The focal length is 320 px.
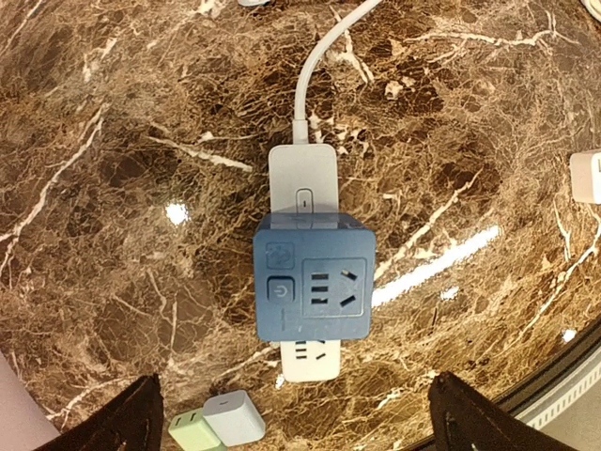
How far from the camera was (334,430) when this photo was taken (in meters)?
0.269

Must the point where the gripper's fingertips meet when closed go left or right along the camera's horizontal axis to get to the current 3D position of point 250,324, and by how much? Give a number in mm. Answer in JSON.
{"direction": "left", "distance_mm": 36}

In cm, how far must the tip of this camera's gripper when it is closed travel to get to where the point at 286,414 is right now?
21.0

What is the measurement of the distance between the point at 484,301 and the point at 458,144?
0.141 metres

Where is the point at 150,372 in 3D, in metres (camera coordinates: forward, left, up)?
(0.255, 0.129, -0.133)

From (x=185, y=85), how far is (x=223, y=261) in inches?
5.39

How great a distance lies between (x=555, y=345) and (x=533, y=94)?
27.1 centimetres

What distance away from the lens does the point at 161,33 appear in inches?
8.29

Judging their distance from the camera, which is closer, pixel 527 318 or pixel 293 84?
pixel 293 84

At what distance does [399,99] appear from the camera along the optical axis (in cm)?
22.4

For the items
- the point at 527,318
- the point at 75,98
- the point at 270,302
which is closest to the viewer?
the point at 270,302

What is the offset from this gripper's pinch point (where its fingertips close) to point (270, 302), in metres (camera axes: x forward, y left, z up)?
(0.060, 0.013, 0.018)

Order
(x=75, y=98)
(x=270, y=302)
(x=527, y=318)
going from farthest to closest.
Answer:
(x=527, y=318) > (x=75, y=98) > (x=270, y=302)

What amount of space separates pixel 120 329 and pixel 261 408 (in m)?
0.145

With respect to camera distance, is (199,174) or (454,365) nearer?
(199,174)

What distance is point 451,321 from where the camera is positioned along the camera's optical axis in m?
0.253

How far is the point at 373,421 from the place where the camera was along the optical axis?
0.880 ft

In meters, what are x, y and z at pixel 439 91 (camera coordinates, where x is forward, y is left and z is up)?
(0.223, -0.116, 0.107)

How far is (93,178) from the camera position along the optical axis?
8.95 inches

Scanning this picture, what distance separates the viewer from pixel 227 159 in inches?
8.99

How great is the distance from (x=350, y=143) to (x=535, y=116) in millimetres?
186

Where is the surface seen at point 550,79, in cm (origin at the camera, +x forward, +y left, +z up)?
(22.0, -25.2, 14.3)

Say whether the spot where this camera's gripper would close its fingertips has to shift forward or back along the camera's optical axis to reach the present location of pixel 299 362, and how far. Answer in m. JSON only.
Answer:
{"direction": "forward", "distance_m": 0.133}

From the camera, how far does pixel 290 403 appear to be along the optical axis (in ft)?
0.860

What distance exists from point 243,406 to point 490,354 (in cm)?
23.9

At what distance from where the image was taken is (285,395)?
26.0 centimetres

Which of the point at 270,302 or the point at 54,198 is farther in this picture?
the point at 54,198
